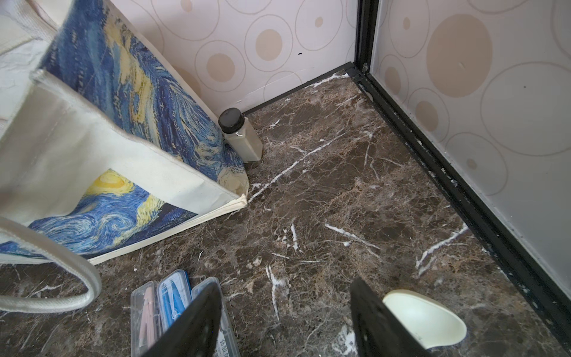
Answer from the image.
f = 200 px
**Question:** Determine if the end effector, advanced 4 cm along its pointing direction, would still be short of the cream spoon at pixel (423, 319).
**Answer:** Yes.

**Question:** Given the gripper's current pointing direction, how far ahead of the fingertips is the black-capped bottle at pixel (241, 136) in centimetres?
**Answer:** 27.0

**Question:** For the fingertips to meet the canvas bag at pixel (61, 148), what sideways, vertical and forward/back shift is required in centimetres? Positive means right and up and forward.
**Answer:** (-17.0, +3.9, +8.0)

**Question:** gripper has to go right for the cream spoon at pixel (423, 319)?
**Answer:** Yes.

**Question:** Looking at this frame, should the TCP go left to align with the black-capped bottle at pixel (241, 136)?
**Answer:** Yes.

